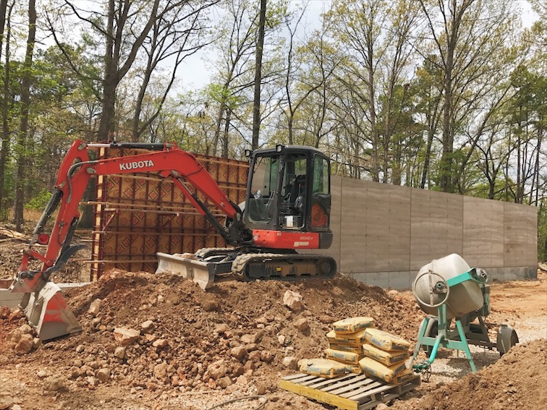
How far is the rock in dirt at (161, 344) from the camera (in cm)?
583.6
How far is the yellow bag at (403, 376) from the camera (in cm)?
544.1
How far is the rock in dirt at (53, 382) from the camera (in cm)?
473.8
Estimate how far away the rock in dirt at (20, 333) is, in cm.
598.0
